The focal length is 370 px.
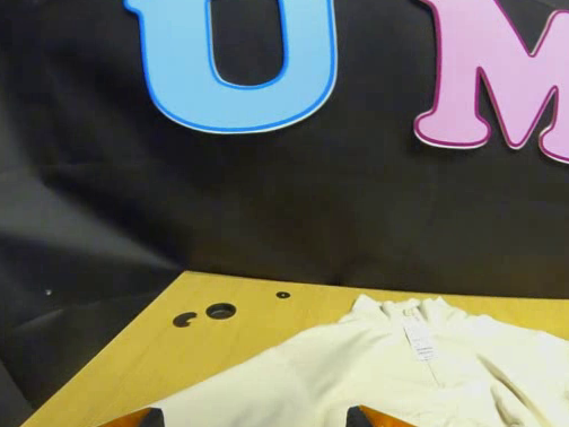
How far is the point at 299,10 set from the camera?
0.430 m

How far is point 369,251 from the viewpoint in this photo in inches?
23.98

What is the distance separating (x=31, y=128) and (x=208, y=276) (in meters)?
0.509

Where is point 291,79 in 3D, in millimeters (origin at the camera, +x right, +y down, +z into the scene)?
(13, -214, 476)

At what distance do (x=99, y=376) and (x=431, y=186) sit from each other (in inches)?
22.86

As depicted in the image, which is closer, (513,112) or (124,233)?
(513,112)

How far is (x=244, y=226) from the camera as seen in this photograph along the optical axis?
63.0 cm

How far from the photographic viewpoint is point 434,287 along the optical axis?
2.023 feet

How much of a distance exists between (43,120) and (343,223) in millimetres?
604

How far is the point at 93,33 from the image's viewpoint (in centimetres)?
47.9

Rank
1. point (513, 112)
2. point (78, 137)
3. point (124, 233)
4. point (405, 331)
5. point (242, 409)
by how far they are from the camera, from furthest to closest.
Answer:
point (124, 233), point (78, 137), point (405, 331), point (513, 112), point (242, 409)

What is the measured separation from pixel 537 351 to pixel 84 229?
849 mm

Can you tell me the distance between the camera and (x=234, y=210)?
0.616m

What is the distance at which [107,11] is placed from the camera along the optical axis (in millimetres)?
459

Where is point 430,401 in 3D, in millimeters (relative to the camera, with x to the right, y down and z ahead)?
(183, 249, 355)

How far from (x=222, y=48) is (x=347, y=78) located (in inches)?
7.16

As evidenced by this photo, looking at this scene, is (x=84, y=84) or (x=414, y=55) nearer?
(x=414, y=55)

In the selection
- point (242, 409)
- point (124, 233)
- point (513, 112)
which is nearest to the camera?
point (242, 409)

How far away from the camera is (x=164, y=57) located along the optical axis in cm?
48.4

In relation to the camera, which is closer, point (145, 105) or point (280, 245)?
point (145, 105)

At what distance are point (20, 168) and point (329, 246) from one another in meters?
0.633

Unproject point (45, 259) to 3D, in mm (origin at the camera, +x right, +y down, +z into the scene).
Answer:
(-492, 94, 625)

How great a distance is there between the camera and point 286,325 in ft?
1.797
